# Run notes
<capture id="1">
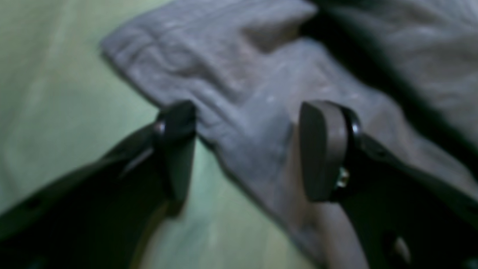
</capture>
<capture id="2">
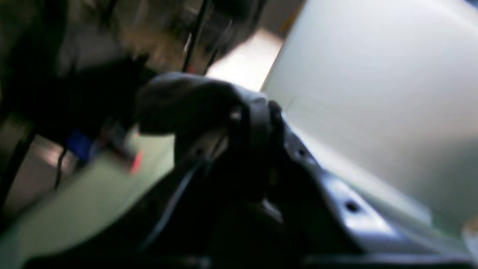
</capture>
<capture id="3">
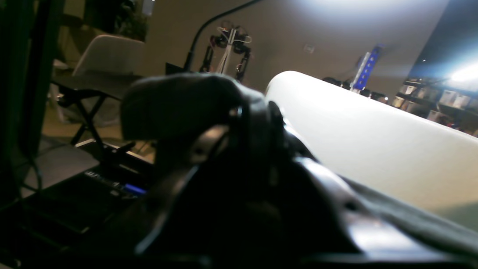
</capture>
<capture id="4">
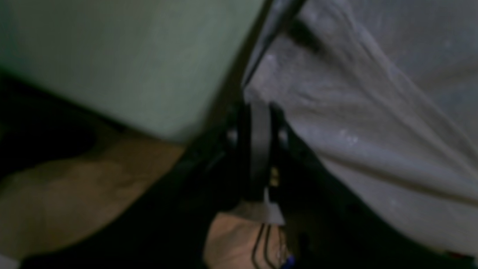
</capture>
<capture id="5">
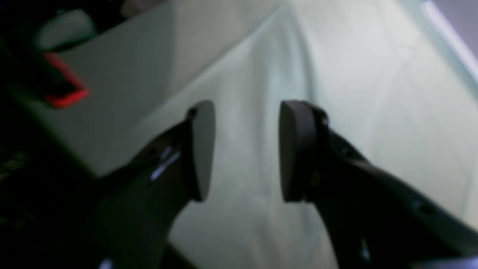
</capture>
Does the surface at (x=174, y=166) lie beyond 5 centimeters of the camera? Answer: yes
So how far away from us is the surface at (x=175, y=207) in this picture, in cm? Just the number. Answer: 9.2
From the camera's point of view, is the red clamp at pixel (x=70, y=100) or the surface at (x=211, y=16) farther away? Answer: surface at (x=211, y=16)
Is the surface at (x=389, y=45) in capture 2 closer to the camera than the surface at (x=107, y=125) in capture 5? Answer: no
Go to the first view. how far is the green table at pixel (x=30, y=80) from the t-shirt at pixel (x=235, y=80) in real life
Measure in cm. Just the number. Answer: 9.1
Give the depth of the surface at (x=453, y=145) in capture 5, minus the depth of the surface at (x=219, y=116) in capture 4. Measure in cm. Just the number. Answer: 29.2
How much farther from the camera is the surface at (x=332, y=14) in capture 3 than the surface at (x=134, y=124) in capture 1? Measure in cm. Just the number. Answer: 227.3
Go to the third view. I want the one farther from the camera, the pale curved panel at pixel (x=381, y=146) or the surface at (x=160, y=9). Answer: surface at (x=160, y=9)
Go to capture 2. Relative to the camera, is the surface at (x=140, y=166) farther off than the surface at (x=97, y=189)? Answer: yes
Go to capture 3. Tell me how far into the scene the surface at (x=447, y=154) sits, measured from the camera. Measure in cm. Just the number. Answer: 60.5
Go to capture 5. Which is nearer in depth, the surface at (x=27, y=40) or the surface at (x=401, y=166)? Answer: surface at (x=27, y=40)
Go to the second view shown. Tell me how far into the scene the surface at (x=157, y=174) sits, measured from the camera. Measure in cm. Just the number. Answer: 47.5
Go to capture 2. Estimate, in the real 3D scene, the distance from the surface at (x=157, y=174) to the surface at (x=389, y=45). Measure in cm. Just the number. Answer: 61.3
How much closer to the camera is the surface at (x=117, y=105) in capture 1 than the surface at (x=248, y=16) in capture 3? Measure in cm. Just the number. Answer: 247.2
